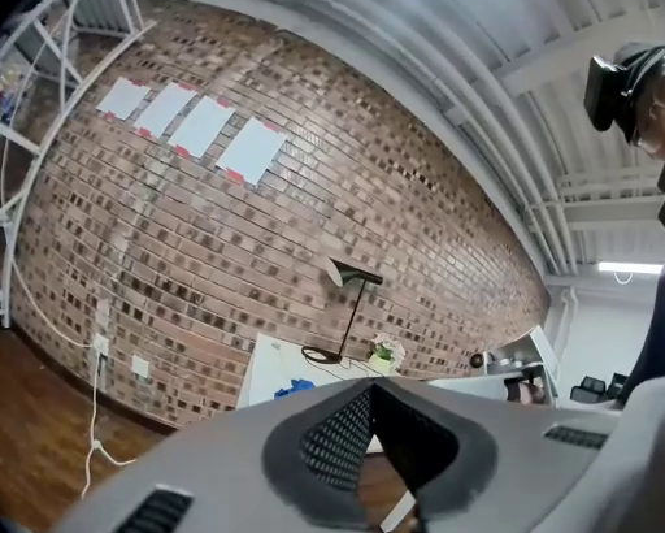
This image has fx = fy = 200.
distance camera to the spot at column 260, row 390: 46.6cm
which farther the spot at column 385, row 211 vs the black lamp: the spot at column 385, row 211
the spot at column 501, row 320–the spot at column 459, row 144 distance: 175.8cm
